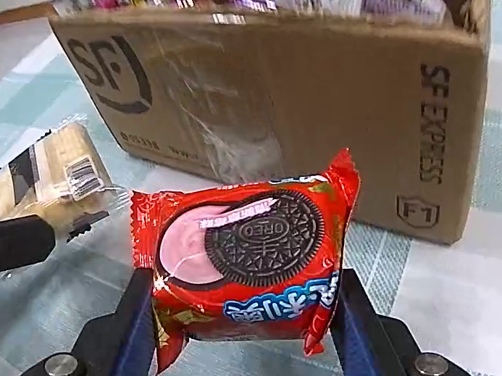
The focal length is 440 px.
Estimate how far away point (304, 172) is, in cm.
20.4
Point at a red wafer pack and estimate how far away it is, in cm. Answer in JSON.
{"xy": [245, 262], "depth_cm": 10.6}
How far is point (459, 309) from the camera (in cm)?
17.0
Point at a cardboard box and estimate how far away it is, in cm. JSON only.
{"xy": [224, 95], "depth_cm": 19.1}
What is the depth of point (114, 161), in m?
0.30
